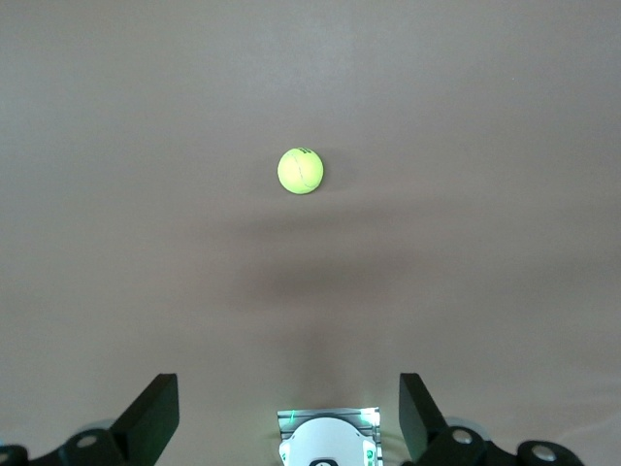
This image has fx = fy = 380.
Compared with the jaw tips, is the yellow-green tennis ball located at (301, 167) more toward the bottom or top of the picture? top
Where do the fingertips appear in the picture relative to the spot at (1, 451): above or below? above
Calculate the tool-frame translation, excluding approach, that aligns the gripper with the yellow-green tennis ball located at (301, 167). left by 0.7 centimetres / up by 12.7 centimetres
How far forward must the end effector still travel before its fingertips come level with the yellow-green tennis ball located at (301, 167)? 36.9 centimetres
